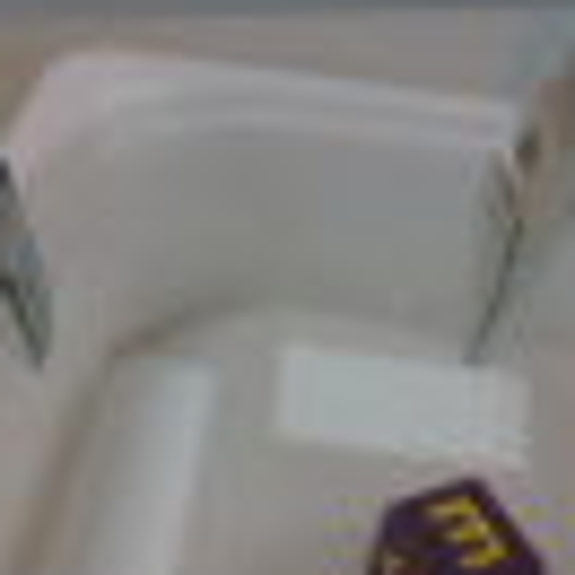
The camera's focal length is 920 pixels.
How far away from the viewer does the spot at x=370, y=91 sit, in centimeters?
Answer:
32.7 cm
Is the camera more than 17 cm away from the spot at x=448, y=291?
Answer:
Yes
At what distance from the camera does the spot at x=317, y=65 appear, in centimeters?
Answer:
38.2 cm
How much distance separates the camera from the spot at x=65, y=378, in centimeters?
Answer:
32.9 cm
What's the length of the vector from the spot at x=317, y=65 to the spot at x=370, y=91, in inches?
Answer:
2.5 in
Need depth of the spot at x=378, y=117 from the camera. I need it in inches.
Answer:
12.8 in
